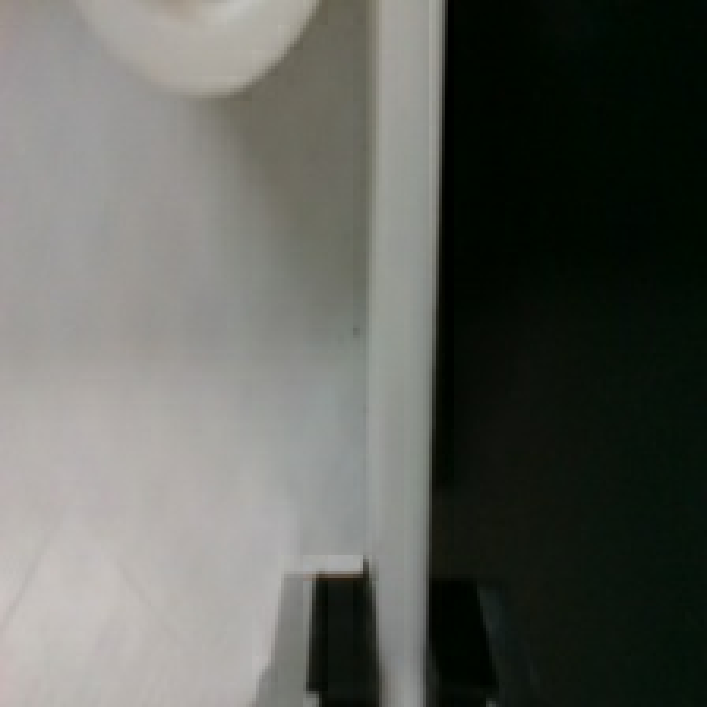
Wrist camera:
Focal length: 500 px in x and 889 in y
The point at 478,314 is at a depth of 9 cm.
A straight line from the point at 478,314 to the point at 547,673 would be 6 cm long.
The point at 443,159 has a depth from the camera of 9 cm.
